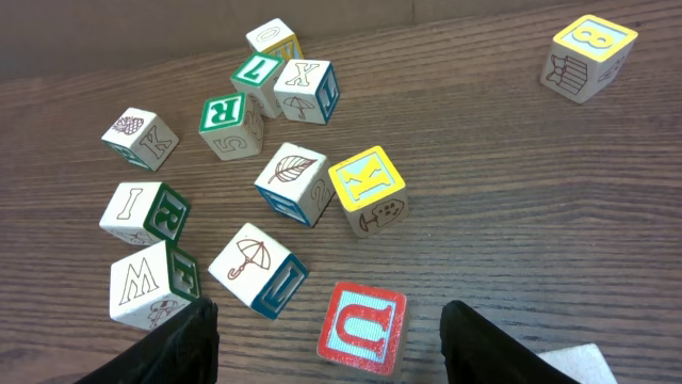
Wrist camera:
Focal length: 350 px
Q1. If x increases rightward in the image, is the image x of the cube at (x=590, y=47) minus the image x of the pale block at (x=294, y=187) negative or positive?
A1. positive

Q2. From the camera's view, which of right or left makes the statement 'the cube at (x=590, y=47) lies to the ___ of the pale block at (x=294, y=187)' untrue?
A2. left

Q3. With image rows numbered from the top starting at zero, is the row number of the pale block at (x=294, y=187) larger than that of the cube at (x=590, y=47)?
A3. yes

